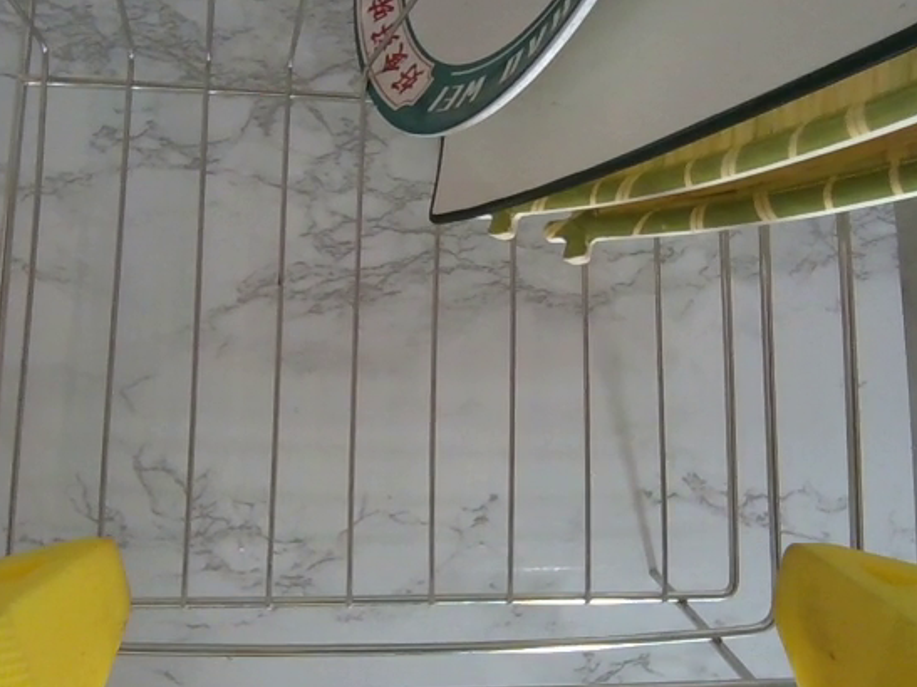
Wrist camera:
How far sideways must you move the gripper to be aligned with the teal-rimmed round plate seen at (465,72)?
Right: 0.4 centimetres.
How far sideways must you move the gripper to be aligned with the dish rack seen at (433,418)?
Left: 0.8 centimetres.
How far sideways must you move the gripper to be aligned with the striped mustard plate seen at (823,171)?
Right: 10.5 centimetres.
How far sideways must you move the gripper to be aligned with the white square plate seen at (716,64)?
Right: 6.2 centimetres.
How far forward is the striped mustard plate seen at (823,171), measured from the fingertips along where the gripper points?
11.8 centimetres.
